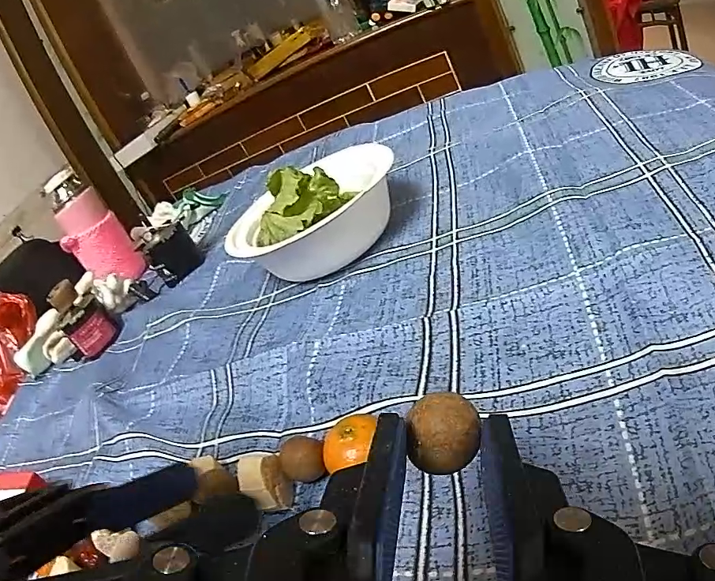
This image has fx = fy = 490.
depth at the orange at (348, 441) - 20.0 cm
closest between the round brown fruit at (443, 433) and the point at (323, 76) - the round brown fruit at (443, 433)
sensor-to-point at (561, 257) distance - 25.8 cm
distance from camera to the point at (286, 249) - 33.8 cm
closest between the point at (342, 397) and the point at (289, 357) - the point at (342, 397)
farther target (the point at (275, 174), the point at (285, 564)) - the point at (275, 174)
